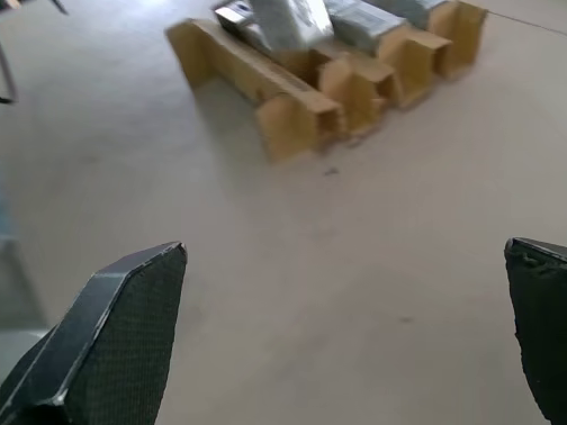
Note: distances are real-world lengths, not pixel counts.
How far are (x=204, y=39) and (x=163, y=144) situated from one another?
0.09 metres

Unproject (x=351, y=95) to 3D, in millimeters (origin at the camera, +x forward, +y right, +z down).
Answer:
(275, 42, -72)

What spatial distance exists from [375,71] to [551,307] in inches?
8.58

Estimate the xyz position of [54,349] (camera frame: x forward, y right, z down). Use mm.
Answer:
(62, -32, 19)

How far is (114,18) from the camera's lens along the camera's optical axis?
1.627 ft

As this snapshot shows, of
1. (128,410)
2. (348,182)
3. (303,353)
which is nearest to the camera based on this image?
(128,410)

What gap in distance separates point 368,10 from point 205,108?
0.459 ft

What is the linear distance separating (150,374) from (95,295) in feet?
0.06

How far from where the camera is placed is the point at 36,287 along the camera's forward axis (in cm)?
25.9

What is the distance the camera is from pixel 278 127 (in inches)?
10.54

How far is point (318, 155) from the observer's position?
0.28m

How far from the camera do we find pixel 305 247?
234mm

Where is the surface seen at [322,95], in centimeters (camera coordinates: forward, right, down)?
(26.3, 2.3, -6.9)

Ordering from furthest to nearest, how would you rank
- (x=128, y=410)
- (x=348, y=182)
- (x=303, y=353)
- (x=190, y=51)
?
(x=190, y=51) > (x=348, y=182) > (x=303, y=353) > (x=128, y=410)

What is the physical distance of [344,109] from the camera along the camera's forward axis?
0.27 m

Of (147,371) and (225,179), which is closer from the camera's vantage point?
(147,371)

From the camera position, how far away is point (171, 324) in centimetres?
9.2

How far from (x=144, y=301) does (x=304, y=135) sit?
21.0cm

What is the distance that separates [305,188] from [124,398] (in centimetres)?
20.5

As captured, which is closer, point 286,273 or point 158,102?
point 286,273

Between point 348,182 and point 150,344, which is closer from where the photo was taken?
point 150,344

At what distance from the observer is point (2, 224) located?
303mm

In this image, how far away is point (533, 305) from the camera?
0.09m
